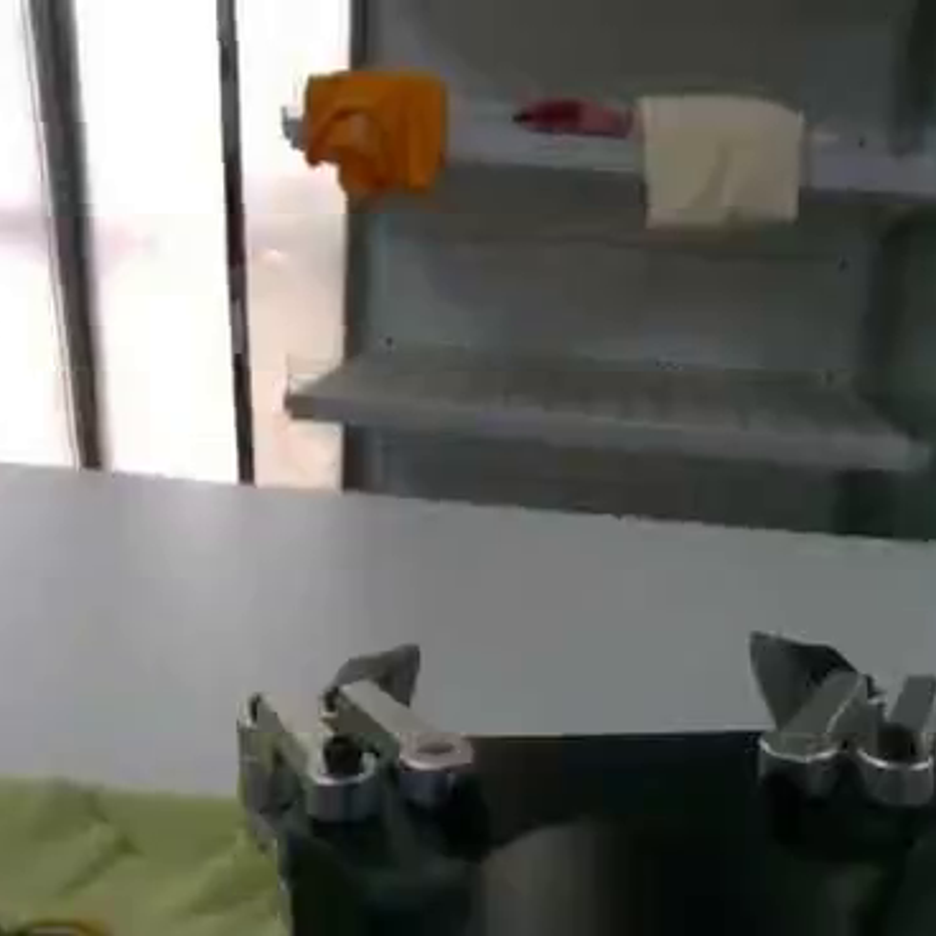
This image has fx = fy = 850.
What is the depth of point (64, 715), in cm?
36.1
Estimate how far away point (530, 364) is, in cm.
144.5
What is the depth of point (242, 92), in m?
1.63
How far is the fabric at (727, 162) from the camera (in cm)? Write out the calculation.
True size ≈ 19.5 cm
Edges: (644, 162), (799, 162)
Size in pixels = 799 − 644 = 155 px
Depth = focal length × true size ÷ size in pixels = 850 × 19.5 ÷ 155 = 106.9 cm
